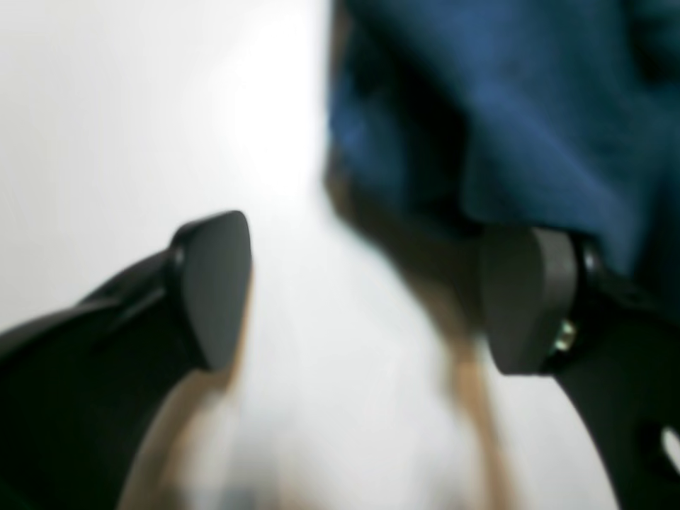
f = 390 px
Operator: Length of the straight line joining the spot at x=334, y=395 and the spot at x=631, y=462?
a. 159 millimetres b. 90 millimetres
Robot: b.
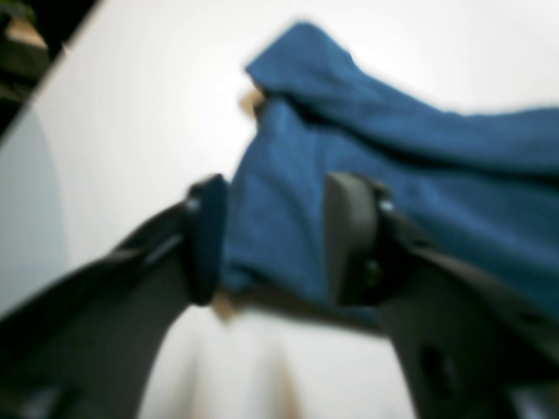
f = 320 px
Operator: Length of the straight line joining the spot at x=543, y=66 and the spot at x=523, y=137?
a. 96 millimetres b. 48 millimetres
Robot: a.
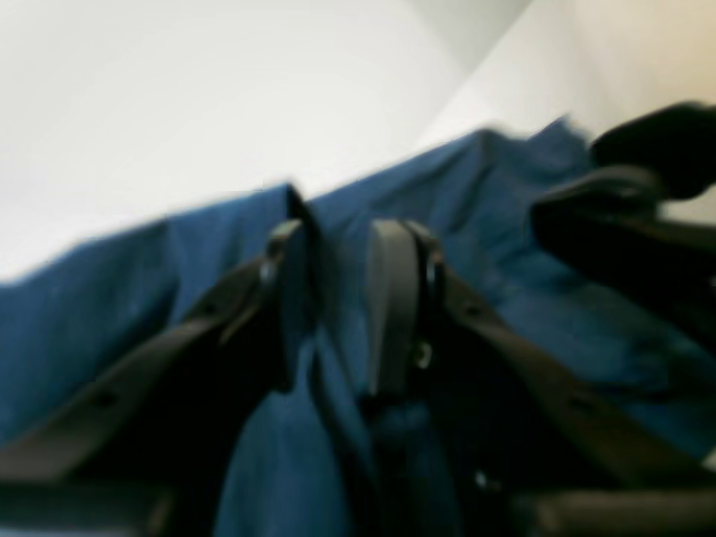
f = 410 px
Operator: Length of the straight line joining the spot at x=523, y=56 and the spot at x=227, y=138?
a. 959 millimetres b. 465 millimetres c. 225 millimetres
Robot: c.
